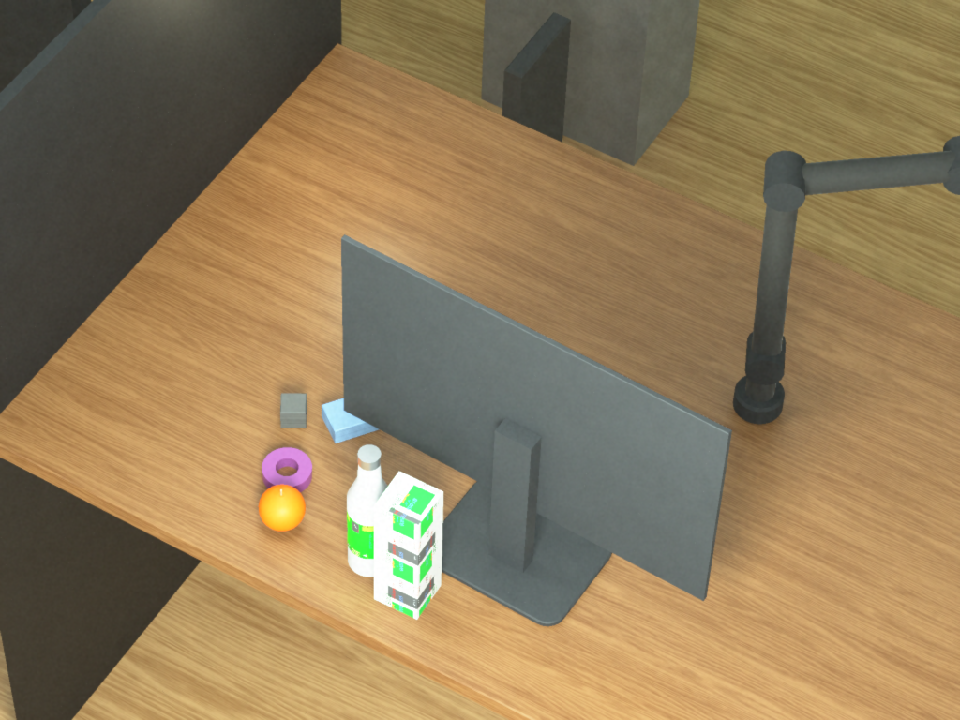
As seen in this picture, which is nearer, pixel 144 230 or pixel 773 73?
pixel 144 230

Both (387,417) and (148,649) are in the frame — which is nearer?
(387,417)

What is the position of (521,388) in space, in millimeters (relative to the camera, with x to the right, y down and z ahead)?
(53, 36, 3593)

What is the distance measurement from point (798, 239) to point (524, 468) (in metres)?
1.867

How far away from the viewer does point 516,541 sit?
149.12 inches

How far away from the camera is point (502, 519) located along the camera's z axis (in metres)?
3.771

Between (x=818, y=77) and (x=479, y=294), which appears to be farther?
(x=818, y=77)

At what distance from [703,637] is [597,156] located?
6.270ft

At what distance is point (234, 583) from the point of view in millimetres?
4863

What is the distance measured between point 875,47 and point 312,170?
181.4cm

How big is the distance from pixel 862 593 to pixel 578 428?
0.520m

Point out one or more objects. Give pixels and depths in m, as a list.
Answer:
- box (408, 545): 3.672 m
- monitor (530, 442): 3.630 m

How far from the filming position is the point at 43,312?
3.981 meters

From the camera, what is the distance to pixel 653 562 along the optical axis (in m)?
3.684

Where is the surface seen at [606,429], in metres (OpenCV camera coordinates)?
(0.157, 0.087, 3.549)

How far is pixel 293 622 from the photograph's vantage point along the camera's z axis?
15.794 feet

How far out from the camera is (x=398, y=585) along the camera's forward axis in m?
3.752

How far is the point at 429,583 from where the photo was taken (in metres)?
3.775
